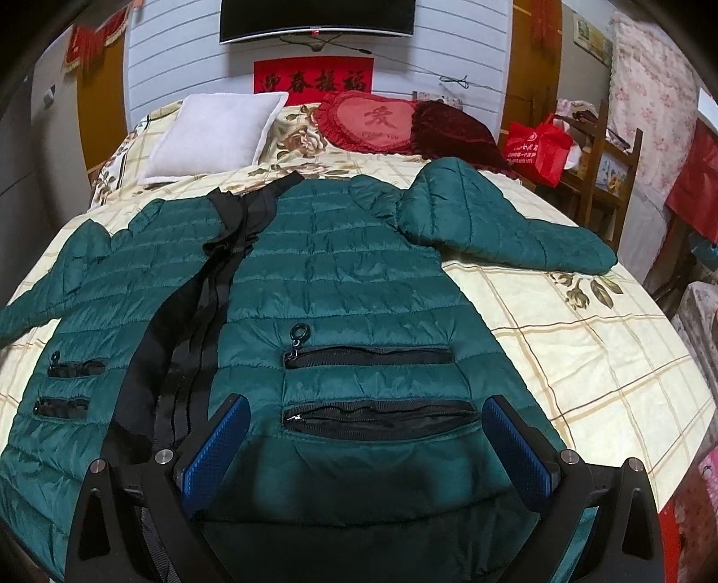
Say which is nearer to the lens: the dark green quilted jacket located at (341, 287) or the white pillow located at (215, 135).
Options: the white pillow | the dark green quilted jacket
the dark green quilted jacket
Estimate depth: point (538, 298).
Options: 2.5 inches | 10.6 inches | 5.2 inches | 21.7 inches
10.6 inches
What's the length of the vector from point (405, 168) to the dark green quilted jacket located at (341, 287)?
Options: 72.3 inches | 32.4 inches | 21.7 inches | 48.4 inches
21.7 inches
How far is point (581, 275) from where the picture was taken?
Options: 7.6 inches | 2.8 inches | 4.6 inches | 12.6 inches
12.6 inches
